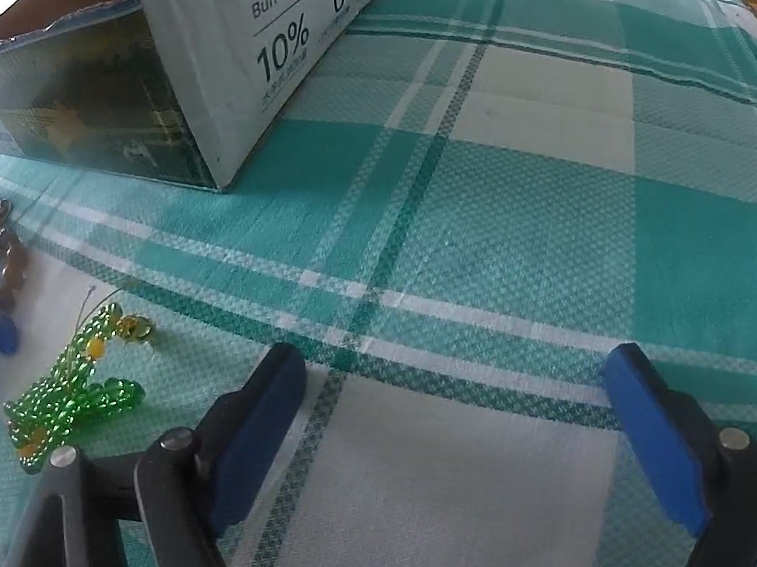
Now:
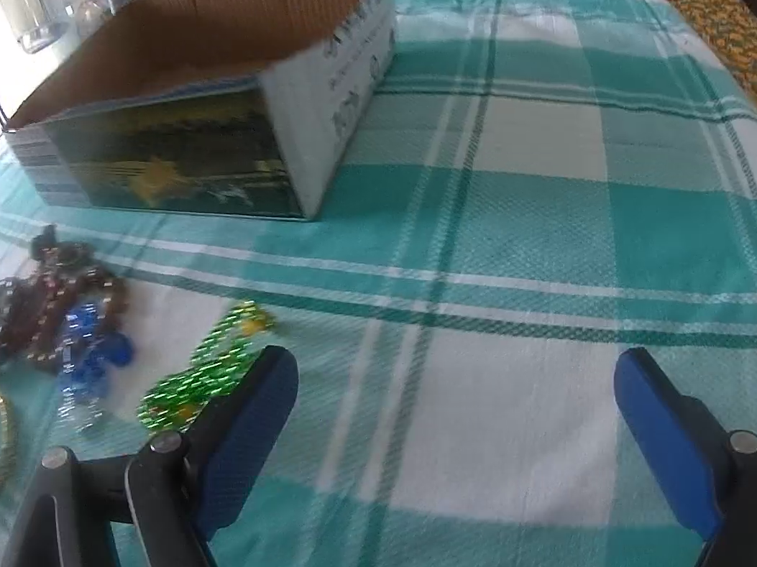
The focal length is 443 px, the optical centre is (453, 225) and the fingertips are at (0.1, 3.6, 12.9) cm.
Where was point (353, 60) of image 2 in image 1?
out of view
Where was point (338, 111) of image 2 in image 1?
[270, 47]
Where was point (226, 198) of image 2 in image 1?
[132, 157]
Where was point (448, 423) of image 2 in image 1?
[346, 521]
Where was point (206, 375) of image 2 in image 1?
[60, 394]
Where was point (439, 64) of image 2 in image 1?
[434, 4]
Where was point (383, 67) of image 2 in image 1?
[358, 0]
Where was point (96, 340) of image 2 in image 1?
out of view
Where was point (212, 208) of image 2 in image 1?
[123, 167]
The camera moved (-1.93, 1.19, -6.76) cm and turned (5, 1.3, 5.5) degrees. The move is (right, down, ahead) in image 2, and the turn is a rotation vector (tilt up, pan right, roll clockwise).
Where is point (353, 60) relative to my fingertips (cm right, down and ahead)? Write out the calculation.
In image 1: out of view, so can't triangulate
Depth by eye ≈ 22.5 cm
Right of the camera ≈ -5.4 cm
Down from the camera ≈ -9.0 cm
Offset = (right, down, depth) − fingertips = (-5.4, -9.0, 22.5) − (0.1, 3.6, 12.9) = (-5.5, -12.6, 9.6) cm
Would the fingertips close on that exact spot? no
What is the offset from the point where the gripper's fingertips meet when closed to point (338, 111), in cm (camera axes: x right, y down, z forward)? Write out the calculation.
In image 1: (270, 47)
Lens distortion: too large to triangulate
Depth by eye ≈ 22.0 cm
Right of the camera ≈ -5.9 cm
Down from the camera ≈ -5.9 cm
Offset = (right, down, depth) − fingertips = (-5.9, -5.9, 22.0) − (0.1, 3.6, 12.9) = (-6.0, -9.5, 9.1) cm
Would the fingertips close on that exact spot? no
